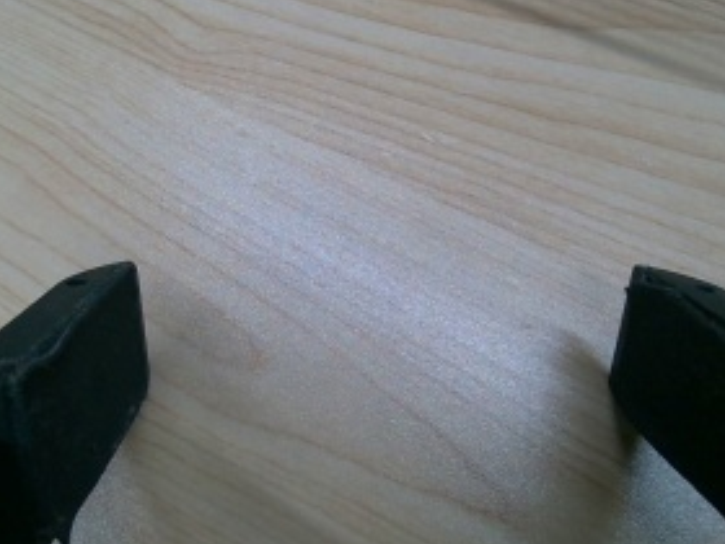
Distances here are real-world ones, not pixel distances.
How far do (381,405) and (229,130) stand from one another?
6.9cm

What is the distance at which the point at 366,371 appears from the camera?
10.1 centimetres

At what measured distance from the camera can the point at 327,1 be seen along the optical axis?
144 mm

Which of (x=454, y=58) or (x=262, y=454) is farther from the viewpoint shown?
(x=454, y=58)

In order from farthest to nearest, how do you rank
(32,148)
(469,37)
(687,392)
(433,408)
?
(469,37) > (32,148) > (433,408) > (687,392)

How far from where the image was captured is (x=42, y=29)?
0.445 feet

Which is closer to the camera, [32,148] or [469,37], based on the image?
[32,148]

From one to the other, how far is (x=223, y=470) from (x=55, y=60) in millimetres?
106

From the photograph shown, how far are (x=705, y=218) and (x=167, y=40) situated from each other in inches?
5.07

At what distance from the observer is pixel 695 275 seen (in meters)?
0.114

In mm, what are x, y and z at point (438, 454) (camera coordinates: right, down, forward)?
(13, 31, 95)

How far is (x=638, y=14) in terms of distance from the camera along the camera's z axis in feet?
0.482

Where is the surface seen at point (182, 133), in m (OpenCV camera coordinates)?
(-0.040, -0.031, 0.123)

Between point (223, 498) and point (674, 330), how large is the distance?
0.072 metres

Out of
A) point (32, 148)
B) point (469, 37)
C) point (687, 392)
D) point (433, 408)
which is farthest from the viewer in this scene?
point (469, 37)

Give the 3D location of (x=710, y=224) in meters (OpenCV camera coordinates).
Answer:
(0.071, -0.010, 0.119)

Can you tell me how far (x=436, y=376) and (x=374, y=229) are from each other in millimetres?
32

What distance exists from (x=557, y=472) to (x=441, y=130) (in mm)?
74

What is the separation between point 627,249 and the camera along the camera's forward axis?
0.115 metres

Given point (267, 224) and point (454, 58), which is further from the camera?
point (454, 58)

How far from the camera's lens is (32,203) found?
0.113 m

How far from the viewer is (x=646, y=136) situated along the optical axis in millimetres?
129

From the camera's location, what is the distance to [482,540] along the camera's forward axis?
0.090 metres
